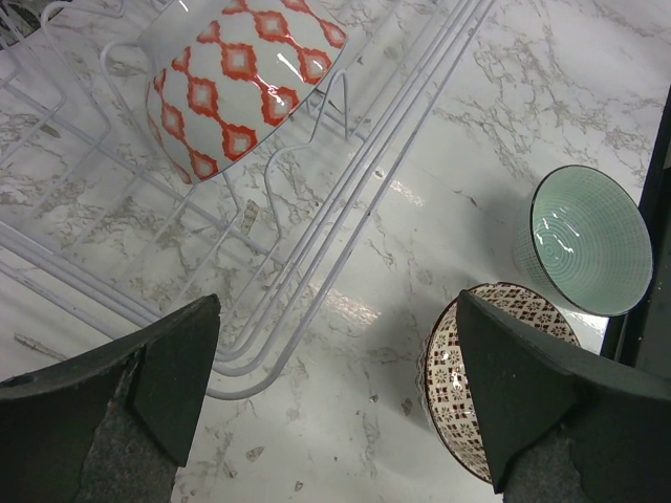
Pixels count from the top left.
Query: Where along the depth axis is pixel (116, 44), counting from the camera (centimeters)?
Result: 27.5
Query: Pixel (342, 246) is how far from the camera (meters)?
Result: 0.295
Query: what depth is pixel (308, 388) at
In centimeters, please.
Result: 26.4
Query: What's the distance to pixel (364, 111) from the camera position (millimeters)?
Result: 328
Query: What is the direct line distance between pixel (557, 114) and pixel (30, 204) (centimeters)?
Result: 43.5
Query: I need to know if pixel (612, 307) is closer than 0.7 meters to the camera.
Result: yes
